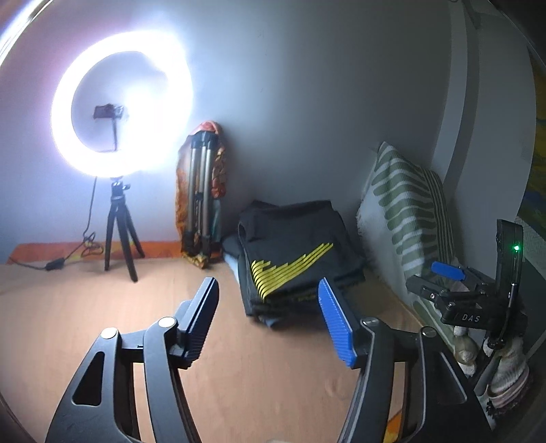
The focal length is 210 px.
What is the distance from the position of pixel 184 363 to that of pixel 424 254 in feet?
2.47

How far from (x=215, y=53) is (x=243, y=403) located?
66.8 cm

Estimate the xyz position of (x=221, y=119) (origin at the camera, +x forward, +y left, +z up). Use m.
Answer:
(0.440, 0.115, 0.252)

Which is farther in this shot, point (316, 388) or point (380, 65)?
point (380, 65)

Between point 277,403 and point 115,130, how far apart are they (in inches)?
23.51

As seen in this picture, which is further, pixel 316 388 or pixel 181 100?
pixel 181 100

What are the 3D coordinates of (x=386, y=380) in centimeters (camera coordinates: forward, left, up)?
(4.3, -3.5, -4.7)

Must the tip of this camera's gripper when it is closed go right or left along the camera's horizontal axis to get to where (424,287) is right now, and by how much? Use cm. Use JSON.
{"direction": "right", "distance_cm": 15.7}

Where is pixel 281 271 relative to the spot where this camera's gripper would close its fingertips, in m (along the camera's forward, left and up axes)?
(0.257, -0.021, -0.048)

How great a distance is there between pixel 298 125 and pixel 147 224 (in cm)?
48.4

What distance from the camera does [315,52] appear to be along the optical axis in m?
0.41

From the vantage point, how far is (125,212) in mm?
348

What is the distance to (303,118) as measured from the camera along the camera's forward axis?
1.697 ft

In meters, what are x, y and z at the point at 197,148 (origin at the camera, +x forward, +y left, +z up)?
(0.417, 0.158, 0.171)

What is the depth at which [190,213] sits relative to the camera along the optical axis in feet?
1.53

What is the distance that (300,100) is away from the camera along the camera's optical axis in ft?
1.59

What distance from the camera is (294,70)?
16.92 inches

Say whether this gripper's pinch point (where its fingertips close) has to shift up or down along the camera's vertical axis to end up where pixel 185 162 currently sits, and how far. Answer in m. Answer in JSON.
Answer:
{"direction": "up", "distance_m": 0.181}

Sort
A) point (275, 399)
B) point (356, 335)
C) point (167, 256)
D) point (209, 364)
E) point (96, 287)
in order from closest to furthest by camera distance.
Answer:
point (356, 335), point (275, 399), point (209, 364), point (96, 287), point (167, 256)

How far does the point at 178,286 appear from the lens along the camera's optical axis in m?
0.41

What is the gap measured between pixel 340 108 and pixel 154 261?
0.67 meters

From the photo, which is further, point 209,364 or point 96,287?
point 96,287

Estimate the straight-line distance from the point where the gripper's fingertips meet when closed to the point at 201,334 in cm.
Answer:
6.0

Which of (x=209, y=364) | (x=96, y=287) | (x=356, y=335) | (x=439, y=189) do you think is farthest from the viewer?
(x=439, y=189)

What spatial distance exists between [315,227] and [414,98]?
0.79 m

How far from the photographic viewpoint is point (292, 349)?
0.34 meters

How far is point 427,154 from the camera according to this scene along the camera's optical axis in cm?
84.8
